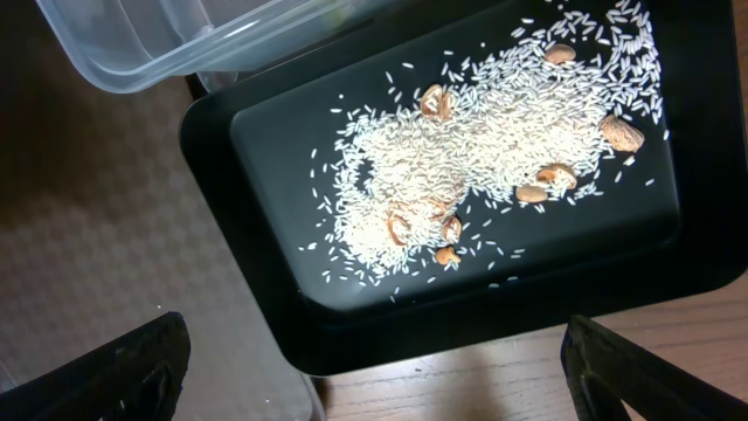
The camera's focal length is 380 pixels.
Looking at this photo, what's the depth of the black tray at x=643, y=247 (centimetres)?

23.6 centimeters

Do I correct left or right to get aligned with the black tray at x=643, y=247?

right

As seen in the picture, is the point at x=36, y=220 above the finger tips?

yes

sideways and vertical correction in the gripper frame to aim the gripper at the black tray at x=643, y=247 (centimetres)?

right 17.0 centimeters, down 4.9 centimeters

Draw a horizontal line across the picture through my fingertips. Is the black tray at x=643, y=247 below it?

no

